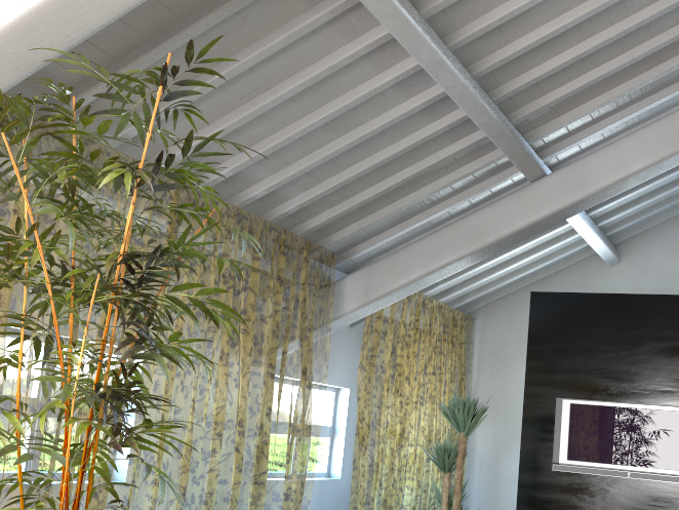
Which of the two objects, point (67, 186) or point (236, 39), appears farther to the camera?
point (236, 39)

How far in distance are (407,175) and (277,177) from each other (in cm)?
106

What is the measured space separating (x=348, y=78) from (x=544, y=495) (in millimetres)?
4441

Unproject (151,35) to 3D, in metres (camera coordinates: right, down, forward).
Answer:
(-0.92, -1.08, 4.57)

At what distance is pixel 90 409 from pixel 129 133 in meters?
2.23

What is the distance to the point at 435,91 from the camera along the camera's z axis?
5759 mm

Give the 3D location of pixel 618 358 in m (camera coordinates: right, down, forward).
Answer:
(2.48, 0.92, 7.91)

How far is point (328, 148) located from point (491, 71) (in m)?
1.17

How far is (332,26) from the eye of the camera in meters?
4.92

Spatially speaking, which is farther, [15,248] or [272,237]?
[272,237]

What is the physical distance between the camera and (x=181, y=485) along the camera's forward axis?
41.4ft

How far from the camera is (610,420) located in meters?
7.78

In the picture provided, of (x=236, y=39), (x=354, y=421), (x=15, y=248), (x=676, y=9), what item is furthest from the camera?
(x=354, y=421)

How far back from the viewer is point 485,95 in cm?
582

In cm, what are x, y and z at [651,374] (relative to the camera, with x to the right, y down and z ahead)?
(273, 104, 775)

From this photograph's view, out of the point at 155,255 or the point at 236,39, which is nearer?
the point at 155,255

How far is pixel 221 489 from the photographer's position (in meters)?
10.1

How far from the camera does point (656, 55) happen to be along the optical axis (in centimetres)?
630

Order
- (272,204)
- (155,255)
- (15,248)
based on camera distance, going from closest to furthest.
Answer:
1. (15,248)
2. (155,255)
3. (272,204)

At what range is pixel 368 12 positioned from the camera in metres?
4.90

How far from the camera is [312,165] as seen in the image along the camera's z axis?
6.11 meters

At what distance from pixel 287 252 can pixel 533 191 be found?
162 inches

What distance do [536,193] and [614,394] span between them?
215cm
